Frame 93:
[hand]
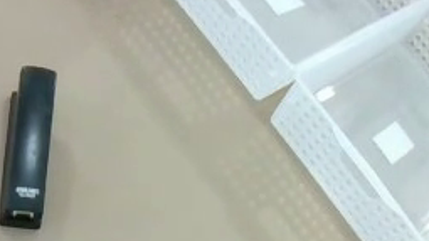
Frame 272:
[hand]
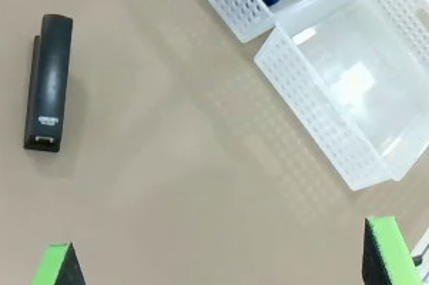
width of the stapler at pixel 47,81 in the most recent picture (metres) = 0.031
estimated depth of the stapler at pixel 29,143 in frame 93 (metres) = 0.435
